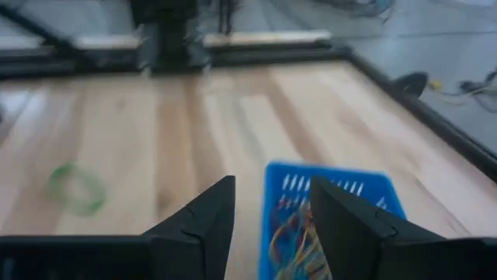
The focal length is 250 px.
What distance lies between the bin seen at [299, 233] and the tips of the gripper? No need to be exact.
Distance from the claw tips to the bin seen at [299, 233] is estimated at 0.14 meters.

